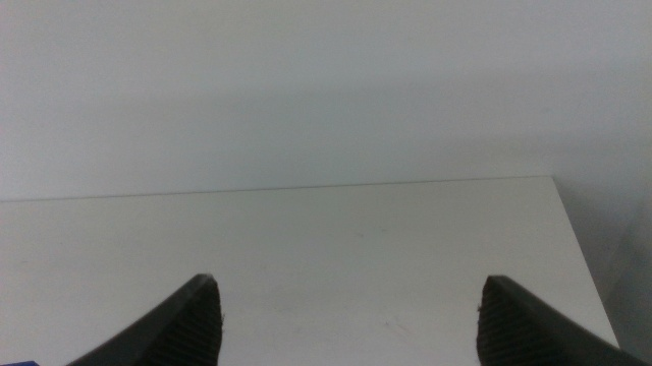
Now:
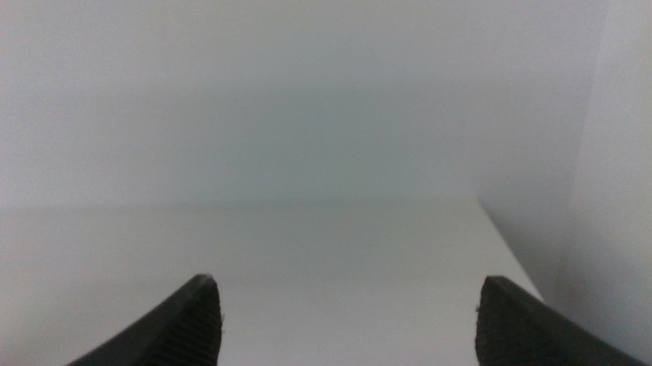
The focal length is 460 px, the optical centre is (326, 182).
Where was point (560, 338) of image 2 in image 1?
on the gripper
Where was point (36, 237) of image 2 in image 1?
[126, 230]
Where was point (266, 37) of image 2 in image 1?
[320, 28]
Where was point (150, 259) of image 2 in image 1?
[233, 259]
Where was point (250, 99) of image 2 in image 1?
[307, 91]
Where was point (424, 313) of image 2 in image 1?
hidden
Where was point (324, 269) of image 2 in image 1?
[395, 273]
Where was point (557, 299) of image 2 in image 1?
[626, 247]
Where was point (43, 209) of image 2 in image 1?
[124, 192]
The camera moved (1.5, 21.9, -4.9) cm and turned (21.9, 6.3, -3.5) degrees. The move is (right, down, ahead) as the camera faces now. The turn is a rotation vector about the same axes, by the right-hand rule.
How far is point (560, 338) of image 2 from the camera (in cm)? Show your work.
In image 1: it moves with the camera, so can't triangulate
Depth by eye ≈ 8.5 cm
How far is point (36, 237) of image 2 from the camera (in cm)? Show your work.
In image 1: (126, 230)
Lens distortion: small
Without the rotation = (126, 230) rotated by (-21.9, -6.3, 3.5) degrees = (23, 417)
Shift in y = 417 − 237 = 180 px
Pixels from centre = 417 − 182 = 235 px
Depth = (focal length × move down − pixels from centre × move ahead) ÷ shift = (460 × 21.9 − 235 × (-4.9)) ÷ 180 = (10074 − (-1151.5)) ÷ 180 = 11225.5 ÷ 180 = 62.4 cm
